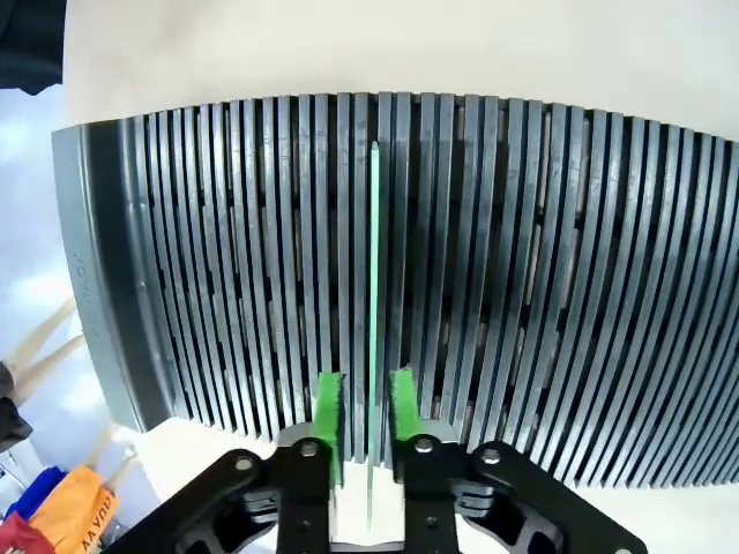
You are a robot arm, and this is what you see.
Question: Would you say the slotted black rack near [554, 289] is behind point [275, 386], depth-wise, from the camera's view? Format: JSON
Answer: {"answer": false}

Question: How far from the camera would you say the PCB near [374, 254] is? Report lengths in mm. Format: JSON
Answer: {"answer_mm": 162}

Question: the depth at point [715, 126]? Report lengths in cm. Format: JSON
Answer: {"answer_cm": 12.8}

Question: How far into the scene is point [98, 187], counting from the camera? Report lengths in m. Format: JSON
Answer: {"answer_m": 0.167}

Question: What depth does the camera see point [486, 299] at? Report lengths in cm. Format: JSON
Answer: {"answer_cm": 16.4}

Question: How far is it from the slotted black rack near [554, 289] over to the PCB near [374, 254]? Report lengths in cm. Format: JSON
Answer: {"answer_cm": 7.2}

